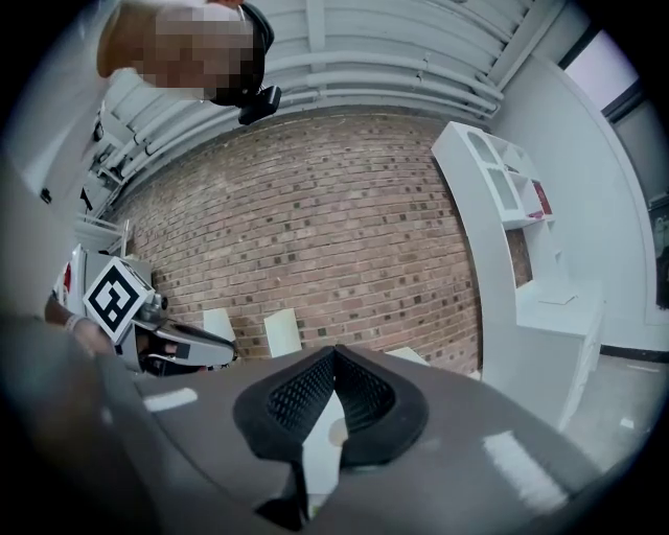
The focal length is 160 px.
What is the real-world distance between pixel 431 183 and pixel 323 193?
70.9cm

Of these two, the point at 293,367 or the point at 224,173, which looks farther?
the point at 224,173

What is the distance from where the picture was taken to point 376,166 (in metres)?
0.874

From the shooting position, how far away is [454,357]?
75.6 centimetres

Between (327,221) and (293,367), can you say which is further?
(327,221)

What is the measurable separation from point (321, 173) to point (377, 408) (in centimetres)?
102.4

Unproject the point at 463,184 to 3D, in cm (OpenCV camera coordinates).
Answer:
(73.6, -47.4, 69.0)

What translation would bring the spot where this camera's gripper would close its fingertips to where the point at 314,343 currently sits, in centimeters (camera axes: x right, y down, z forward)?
(-9.7, 33.6, 65.5)

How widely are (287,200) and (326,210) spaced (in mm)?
234

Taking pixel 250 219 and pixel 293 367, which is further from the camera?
pixel 250 219

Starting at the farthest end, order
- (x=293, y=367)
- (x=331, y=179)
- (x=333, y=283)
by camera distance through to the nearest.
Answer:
(x=331, y=179) → (x=333, y=283) → (x=293, y=367)

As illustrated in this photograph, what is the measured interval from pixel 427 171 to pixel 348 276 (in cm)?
88.8

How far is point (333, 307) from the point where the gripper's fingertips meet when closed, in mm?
692

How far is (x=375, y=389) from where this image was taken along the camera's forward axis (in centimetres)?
6.5

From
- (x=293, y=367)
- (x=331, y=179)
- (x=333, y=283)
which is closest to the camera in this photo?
(x=293, y=367)

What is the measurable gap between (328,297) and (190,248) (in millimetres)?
943

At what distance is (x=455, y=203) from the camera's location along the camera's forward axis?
85.9 cm

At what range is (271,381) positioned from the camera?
61 mm

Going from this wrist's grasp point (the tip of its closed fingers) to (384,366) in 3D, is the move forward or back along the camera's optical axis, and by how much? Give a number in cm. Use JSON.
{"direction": "back", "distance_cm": 3.0}

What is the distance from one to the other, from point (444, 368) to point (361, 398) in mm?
1085

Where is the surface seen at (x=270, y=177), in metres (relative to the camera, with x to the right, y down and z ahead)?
(-0.397, -0.560, 0.861)

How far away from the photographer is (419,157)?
894 millimetres

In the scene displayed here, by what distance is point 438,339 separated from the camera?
768mm

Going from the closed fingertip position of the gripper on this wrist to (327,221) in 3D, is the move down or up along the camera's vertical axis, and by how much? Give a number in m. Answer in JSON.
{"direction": "up", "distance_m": 0.304}

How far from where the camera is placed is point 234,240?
2.678 ft

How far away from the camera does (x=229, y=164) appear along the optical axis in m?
0.879

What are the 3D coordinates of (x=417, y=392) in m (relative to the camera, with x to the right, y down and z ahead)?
(0.035, 0.052, 0.052)
